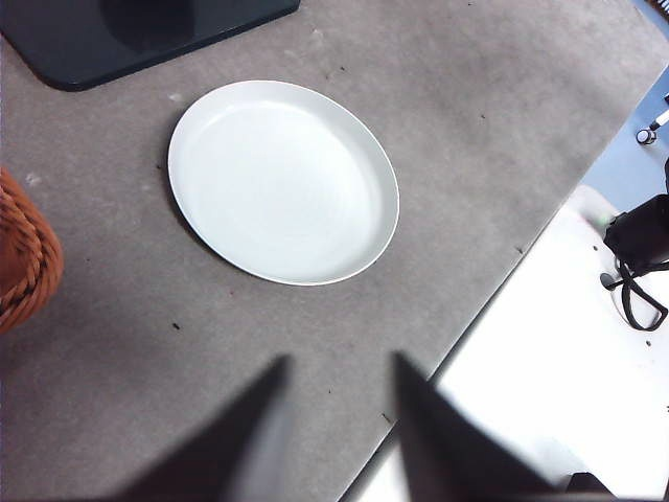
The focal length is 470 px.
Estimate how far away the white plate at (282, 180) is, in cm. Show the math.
Real size ≈ 18.6 cm
Edge pixels: (175, 128), (391, 236)
Apparent size = √((391 - 175)² + (236 - 128)²) = 241 px
Distance from the camera = focal length · real size / apparent size = 470 · 18.6 / 241 = 36.3 cm
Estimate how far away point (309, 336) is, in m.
0.34
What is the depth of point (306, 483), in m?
0.30
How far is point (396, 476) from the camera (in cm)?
32.5
